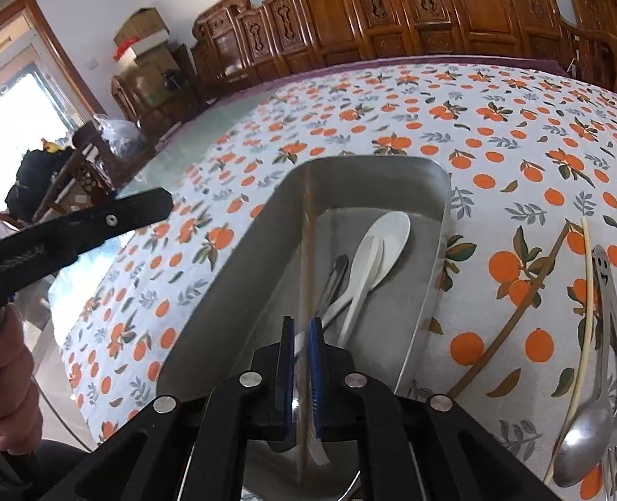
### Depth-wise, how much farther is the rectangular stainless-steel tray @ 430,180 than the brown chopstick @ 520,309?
4.0 cm

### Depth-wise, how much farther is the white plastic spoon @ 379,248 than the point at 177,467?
12.9 cm

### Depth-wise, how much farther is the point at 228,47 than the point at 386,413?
125.5 cm

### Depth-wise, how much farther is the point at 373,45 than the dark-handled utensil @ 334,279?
76.4 cm

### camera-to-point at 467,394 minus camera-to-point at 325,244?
-10.7 cm

